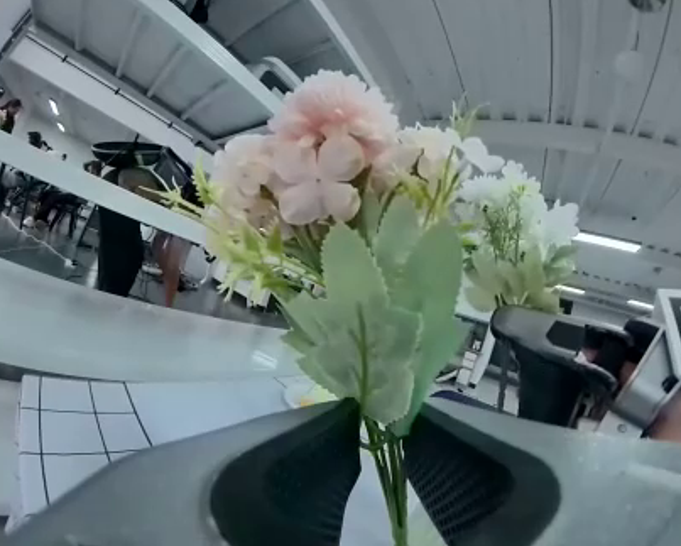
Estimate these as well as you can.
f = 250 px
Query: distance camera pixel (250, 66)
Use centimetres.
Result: Roughly 75.5 cm.
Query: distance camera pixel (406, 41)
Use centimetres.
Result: Roughly 153.8 cm.
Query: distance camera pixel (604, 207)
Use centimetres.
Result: Roughly 207.4 cm.
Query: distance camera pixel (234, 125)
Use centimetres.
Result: Roughly 91.2 cm.
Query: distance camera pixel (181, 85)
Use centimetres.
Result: Roughly 72.5 cm.
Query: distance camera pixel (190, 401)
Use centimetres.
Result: Roughly 35.2 cm.
